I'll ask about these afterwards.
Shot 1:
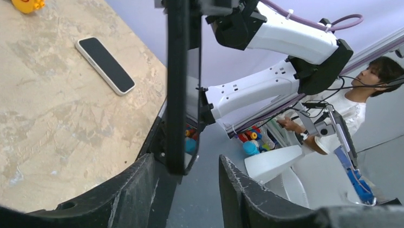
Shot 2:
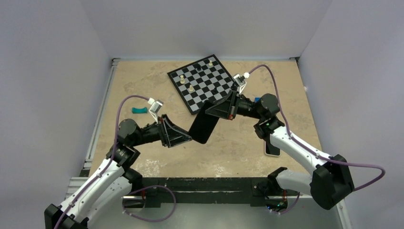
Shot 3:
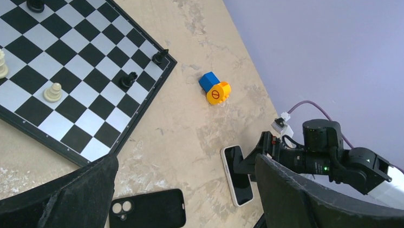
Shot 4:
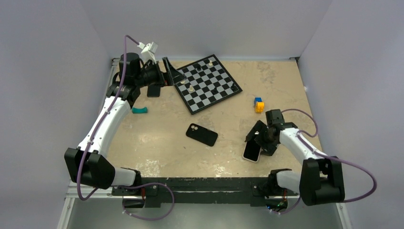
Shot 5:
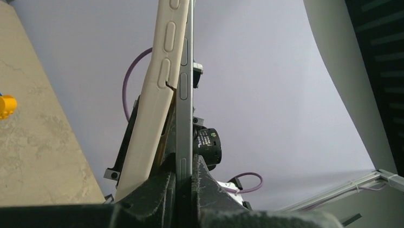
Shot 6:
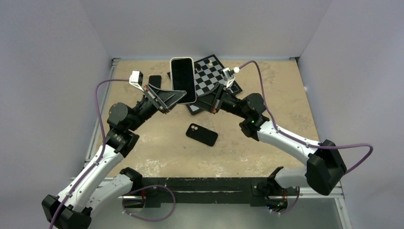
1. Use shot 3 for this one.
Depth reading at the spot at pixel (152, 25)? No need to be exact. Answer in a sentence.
The range from the camera to the spot at pixel (152, 25) is 570 mm.
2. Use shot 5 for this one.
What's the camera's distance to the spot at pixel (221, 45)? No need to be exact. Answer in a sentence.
The spot at pixel (221, 45) lies at roughly 797 mm from the camera.
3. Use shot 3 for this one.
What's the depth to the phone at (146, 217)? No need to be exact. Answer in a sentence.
Along the camera's viewing axis, the phone at (146, 217) is 416 mm out.
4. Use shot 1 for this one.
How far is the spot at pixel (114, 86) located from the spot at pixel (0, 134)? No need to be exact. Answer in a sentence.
The real-world distance between the spot at pixel (114, 86) and the spot at pixel (0, 134) is approximately 245 mm.
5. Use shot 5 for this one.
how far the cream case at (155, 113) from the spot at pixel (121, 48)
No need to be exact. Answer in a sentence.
The distance from the cream case at (155, 113) to the spot at pixel (121, 48) is 765 mm.
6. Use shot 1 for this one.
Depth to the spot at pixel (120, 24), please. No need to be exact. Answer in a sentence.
The depth of the spot at pixel (120, 24) is 697 mm.
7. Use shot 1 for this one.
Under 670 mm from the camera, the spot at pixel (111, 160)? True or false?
True
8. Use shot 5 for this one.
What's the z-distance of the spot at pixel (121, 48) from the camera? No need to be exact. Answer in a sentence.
The picture puts the spot at pixel (121, 48) at a depth of 784 mm.
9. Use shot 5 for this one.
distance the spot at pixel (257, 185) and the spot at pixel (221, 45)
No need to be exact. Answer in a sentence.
The direct distance between the spot at pixel (257, 185) and the spot at pixel (221, 45) works out to 507 mm.
